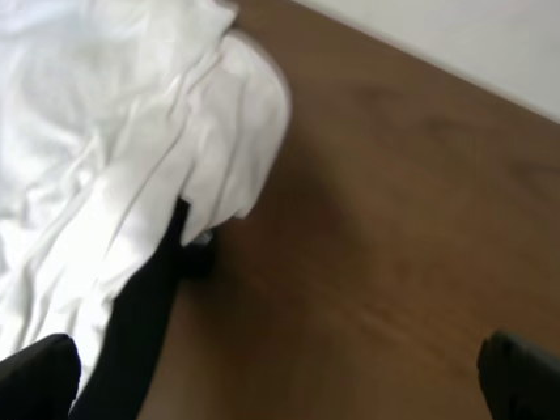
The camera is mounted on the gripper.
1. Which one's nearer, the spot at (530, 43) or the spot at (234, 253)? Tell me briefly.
The spot at (234, 253), it seems.
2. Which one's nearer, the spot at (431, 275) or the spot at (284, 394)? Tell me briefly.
The spot at (284, 394), it seems.
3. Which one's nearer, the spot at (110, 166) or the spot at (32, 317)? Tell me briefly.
The spot at (32, 317), it seems.
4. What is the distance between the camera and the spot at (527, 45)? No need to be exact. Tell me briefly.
Somewhere near 0.46 m.
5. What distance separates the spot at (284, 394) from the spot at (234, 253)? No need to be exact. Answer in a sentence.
It's about 0.12 m.
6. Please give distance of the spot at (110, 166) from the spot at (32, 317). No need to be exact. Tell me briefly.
Somewhere around 0.12 m.
